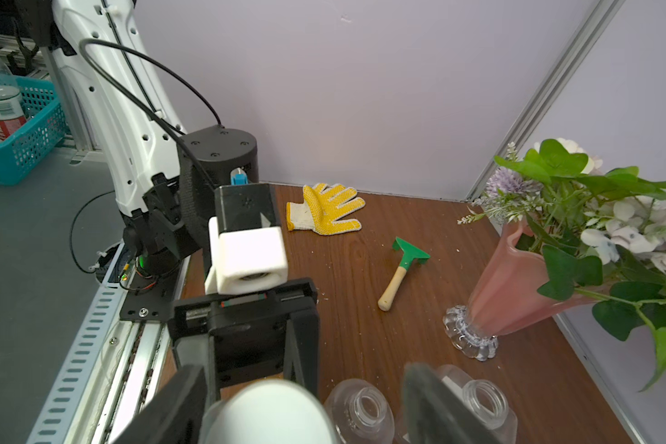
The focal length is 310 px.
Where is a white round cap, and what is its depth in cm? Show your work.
Pixel: (271, 436)
Edge pixels: (210, 428), (333, 428)
Size in pixels = 333 - 210 = 123 px
Real size ≈ 3.5 cm
Distance from the camera = focal length × real size / size in pixels = 310 × 3.5 / 123 = 8.8 cm
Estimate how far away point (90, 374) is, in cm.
41.9
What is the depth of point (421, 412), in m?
0.081
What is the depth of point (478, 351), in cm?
51.5
